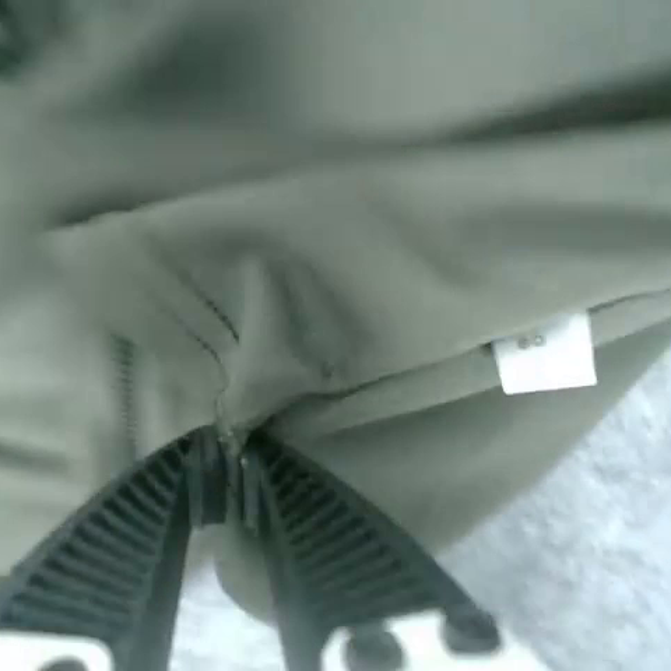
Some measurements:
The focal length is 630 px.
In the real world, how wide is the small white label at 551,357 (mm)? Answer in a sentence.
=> The small white label at 551,357 measures 21 mm across.
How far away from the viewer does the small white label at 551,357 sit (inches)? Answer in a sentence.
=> The distance from the camera to the small white label at 551,357 is 5.7 in.
